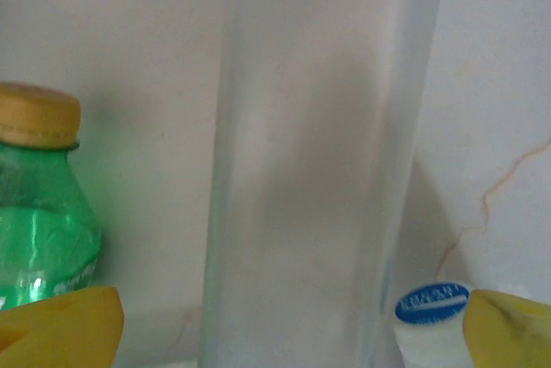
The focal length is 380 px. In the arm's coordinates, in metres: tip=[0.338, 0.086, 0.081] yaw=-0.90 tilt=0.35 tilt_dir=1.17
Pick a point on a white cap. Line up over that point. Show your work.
White cap: at (430, 312)
Spot straight below the gripper: (321, 227)
Error right in the image ~ 0.038 m
Error up in the image ~ -0.015 m
Image right, in the arm's axes = (cos(yaw), sin(yaw)) = (cos(-0.90), sin(-0.90)) = (0.622, -0.783)
Image up, in the arm's axes = (-sin(yaw), cos(yaw)) = (0.783, 0.622)
Move = error right * image right + error up * image up = 0.038 * (0.622, -0.783) + (-0.015) * (0.783, 0.622) = (0.012, -0.039) m
Target = tip + move = (0.338, 0.086) + (0.012, -0.039) = (0.350, 0.047) m
Distance to move = sqrt(0.012**2 + (-0.039)**2) = 0.041 m
Lined up before moving (within 0.02 m)? 0.041 >= 0.02, so no
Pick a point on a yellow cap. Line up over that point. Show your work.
Yellow cap: at (28, 116)
Spot straight below the gripper: (321, 227)
Error right in the image ~ -0.095 m
Error up in the image ~ 0.046 m
Image right, in the arm's axes = (cos(yaw), sin(yaw)) = (cos(-0.90), sin(-0.90)) = (0.622, -0.783)
Image up, in the arm's axes = (-sin(yaw), cos(yaw)) = (0.783, 0.622)
Move = error right * image right + error up * image up = -0.095 * (0.622, -0.783) + 0.046 * (0.783, 0.622) = (-0.023, 0.103) m
Target = tip + move = (0.338, 0.086) + (-0.023, 0.103) = (0.315, 0.189) m
Distance to move = sqrt((-0.023)**2 + 0.103**2) = 0.106 m
Lined up before moving (within 0.02 m)? 0.106 >= 0.02, so no
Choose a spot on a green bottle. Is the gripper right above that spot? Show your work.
Green bottle: at (39, 226)
Spot straight below the gripper: (321, 227)
Error right in the image ~ -0.098 m
Error up in the image ~ 0.006 m
Image right, in the arm's axes = (cos(yaw), sin(yaw)) = (cos(-0.90), sin(-0.90)) = (0.622, -0.783)
Image up, in the arm's axes = (-sin(yaw), cos(yaw)) = (0.783, 0.622)
Move = error right * image right + error up * image up = -0.098 * (0.622, -0.783) + 0.006 * (0.783, 0.622) = (-0.056, 0.080) m
Target = tip + move = (0.338, 0.086) + (-0.056, 0.080) = (0.282, 0.166) m
Distance to move = sqrt((-0.056)**2 + 0.080**2) = 0.098 m
Lined up (within 0.02 m)? 0.098 >= 0.02, so no
